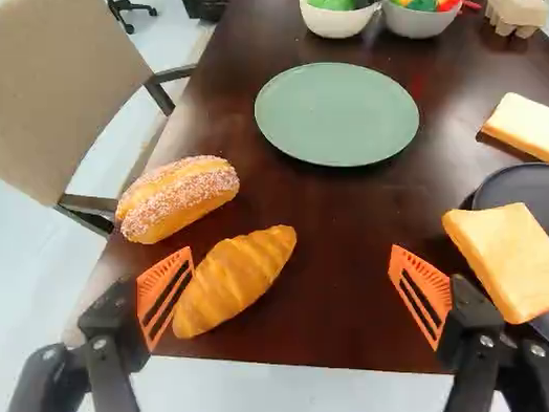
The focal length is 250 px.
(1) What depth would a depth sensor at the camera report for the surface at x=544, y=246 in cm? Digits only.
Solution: 23.2
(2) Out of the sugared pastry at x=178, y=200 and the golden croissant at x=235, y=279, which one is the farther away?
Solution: sugared pastry
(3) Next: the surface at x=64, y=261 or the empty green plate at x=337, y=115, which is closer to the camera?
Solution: empty green plate at x=337, y=115
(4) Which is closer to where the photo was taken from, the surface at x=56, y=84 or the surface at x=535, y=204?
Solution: surface at x=535, y=204
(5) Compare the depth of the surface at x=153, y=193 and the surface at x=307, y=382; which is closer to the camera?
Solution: surface at x=307, y=382
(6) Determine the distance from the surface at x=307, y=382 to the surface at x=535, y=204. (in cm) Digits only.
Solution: 33.7
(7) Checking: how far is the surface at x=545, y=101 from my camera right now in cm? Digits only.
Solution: 39.2
